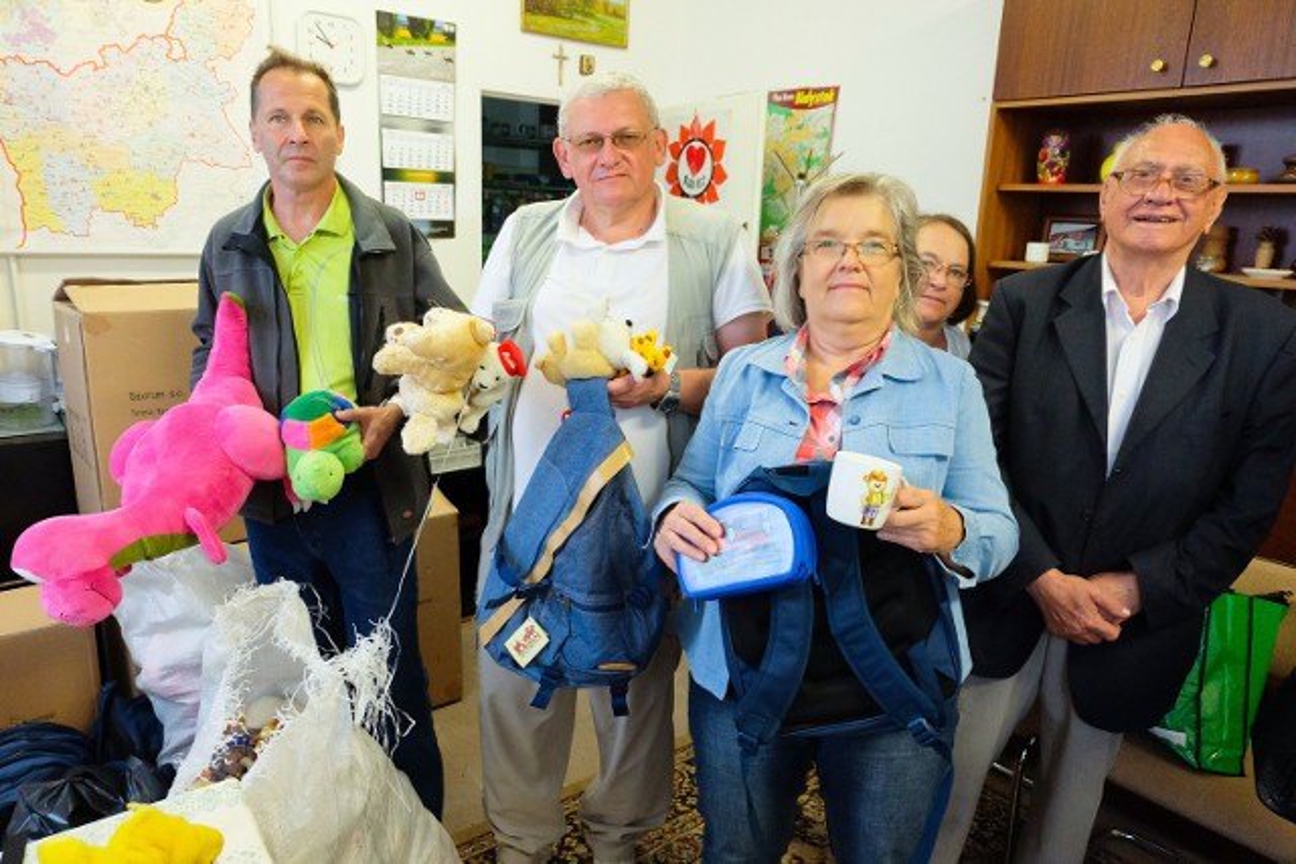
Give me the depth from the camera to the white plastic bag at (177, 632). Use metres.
1.767 metres
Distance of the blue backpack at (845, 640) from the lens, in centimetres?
120.1 centimetres
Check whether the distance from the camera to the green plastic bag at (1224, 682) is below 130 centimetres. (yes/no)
No
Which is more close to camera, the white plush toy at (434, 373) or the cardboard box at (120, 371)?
The white plush toy
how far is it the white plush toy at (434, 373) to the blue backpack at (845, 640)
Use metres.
0.663 metres
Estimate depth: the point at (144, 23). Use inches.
103.9 inches
